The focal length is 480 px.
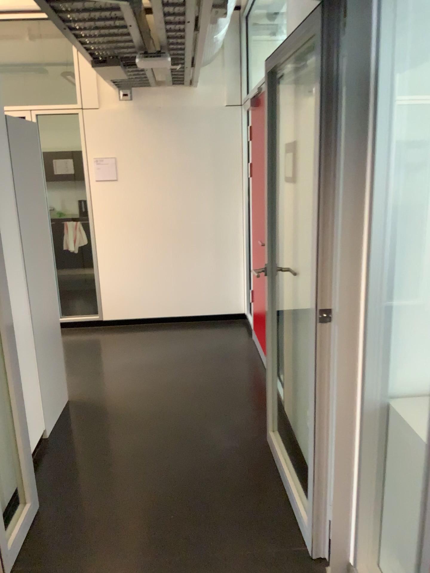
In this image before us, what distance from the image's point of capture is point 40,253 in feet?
9.36

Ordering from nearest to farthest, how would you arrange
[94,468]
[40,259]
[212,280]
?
1. [94,468]
2. [40,259]
3. [212,280]

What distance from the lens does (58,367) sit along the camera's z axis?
3211 millimetres

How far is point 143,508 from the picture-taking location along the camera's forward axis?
2303 mm

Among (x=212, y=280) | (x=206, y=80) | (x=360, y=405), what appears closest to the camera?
(x=360, y=405)

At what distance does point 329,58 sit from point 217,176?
3.20 metres

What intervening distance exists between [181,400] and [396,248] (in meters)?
2.14

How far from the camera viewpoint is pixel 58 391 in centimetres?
317

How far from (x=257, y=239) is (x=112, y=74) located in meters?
1.68

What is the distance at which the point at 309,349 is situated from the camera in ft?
7.92

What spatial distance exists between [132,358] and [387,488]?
9.14 ft

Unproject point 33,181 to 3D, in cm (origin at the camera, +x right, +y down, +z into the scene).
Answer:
(-101, -56, 269)

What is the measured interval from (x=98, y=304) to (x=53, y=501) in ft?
9.08

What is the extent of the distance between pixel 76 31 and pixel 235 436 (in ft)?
7.99

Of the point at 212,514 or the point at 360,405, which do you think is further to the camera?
the point at 212,514

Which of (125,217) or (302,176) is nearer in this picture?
(302,176)

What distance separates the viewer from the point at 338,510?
1.81 meters

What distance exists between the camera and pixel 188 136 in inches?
182

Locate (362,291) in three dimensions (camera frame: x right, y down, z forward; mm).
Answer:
(492, 36, 1582)

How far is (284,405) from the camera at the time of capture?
280 centimetres

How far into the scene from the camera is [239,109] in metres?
4.63

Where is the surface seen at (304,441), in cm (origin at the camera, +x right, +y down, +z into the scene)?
(46, 82, 245)
